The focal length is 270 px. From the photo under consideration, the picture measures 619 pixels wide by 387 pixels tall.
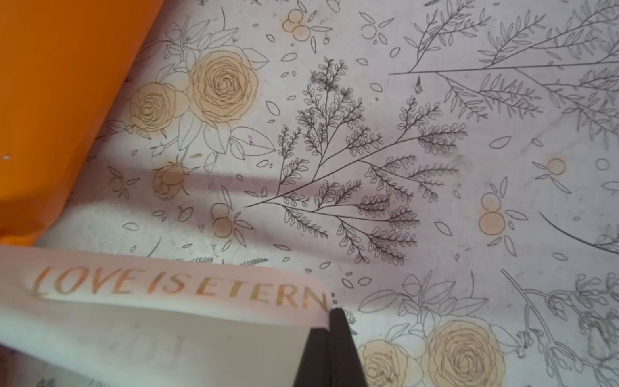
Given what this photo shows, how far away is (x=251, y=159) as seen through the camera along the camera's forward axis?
0.148m

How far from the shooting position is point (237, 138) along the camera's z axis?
0.489ft

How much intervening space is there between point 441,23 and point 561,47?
6.3cm

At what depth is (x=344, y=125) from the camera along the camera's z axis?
0.141 m

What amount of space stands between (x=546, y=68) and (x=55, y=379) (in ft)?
0.983

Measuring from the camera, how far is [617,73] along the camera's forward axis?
0.404 feet

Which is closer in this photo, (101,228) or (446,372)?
(446,372)

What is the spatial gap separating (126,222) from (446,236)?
170mm

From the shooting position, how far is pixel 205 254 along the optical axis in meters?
0.151

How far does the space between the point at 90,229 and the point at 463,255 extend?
0.198 metres

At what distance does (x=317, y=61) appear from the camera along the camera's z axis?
14.3cm

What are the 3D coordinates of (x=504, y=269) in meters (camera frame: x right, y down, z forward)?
(0.098, 0.035, 0.131)

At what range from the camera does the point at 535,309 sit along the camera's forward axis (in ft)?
0.424

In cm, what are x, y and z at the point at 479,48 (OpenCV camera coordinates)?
(9.0, -7.2, 13.2)

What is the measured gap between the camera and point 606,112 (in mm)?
124

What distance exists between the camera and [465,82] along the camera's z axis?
13.3cm

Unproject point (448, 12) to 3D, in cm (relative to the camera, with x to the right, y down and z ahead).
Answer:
(7.5, -9.1, 13.4)

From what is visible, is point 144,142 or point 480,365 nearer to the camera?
point 480,365

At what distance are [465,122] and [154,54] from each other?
0.174 m
